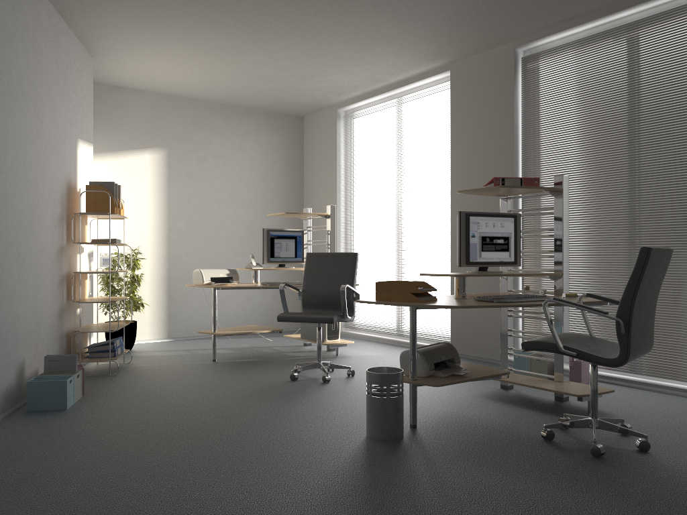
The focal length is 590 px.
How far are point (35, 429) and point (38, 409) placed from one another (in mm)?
472

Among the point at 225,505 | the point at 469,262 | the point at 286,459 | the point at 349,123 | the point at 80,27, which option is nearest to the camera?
the point at 225,505

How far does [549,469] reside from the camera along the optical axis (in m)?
2.78

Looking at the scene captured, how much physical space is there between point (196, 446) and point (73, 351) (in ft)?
8.77

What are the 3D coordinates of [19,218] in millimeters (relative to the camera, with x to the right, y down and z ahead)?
(-2182, -260, 4011)

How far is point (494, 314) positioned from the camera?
565 centimetres

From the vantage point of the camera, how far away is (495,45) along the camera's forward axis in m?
5.58

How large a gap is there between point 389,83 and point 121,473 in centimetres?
526

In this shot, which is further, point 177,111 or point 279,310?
point 279,310

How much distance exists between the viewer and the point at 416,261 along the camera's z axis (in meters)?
6.60

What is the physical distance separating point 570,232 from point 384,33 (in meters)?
2.38

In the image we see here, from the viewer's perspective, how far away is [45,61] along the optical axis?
4.52 meters

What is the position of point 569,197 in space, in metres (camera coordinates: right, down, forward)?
(1.94, -0.51, 5.09)

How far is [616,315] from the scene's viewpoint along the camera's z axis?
2.93 m

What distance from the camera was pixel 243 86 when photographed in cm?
689

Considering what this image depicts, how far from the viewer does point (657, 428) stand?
3452mm

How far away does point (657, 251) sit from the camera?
9.58 feet

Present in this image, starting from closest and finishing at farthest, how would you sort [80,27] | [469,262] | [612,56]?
[469,262], [612,56], [80,27]

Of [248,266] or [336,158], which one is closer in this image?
[248,266]

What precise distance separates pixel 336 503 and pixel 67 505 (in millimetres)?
1080

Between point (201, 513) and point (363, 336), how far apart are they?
5030 mm

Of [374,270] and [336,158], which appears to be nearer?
[374,270]

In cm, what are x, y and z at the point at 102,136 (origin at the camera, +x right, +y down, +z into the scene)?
(-274, -138, 677)
